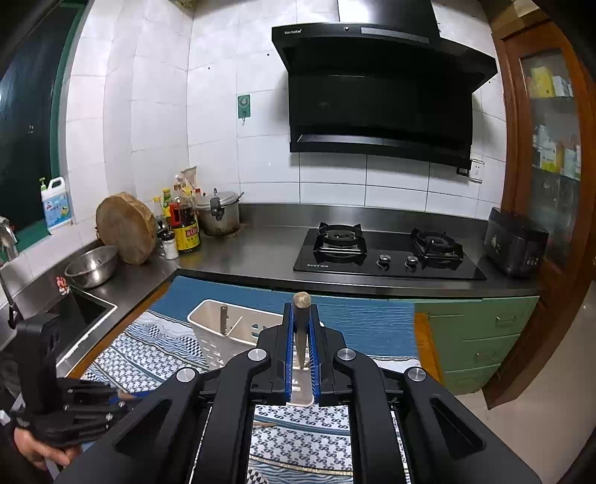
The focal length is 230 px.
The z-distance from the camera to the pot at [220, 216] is 96.7 cm.
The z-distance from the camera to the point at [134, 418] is 4.2 cm.
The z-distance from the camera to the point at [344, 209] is 110.9 cm.
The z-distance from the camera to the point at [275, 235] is 108.1 cm.
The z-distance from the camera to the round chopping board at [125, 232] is 75.0 cm.
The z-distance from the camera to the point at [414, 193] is 102.1 cm.
